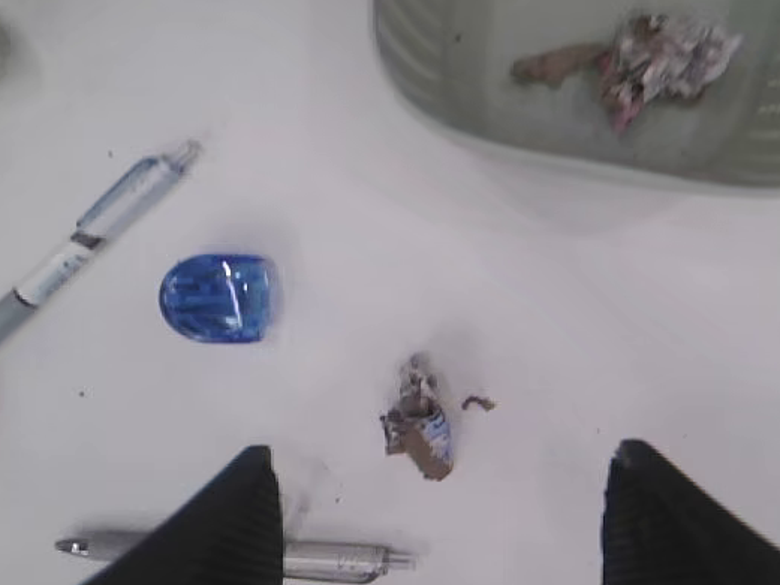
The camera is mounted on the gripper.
Is the grey pen seen at (150, 180) left or right of the gripper, and by how much? Roughly is fine. Don't use digits.
=> one hundred twelve millimetres left
How far ahead of the fingertips, along the approach axis, is the grey pen seen at (150, 180)? Roughly is fine. Don't use digits.
=> one hundred ninety-seven millimetres
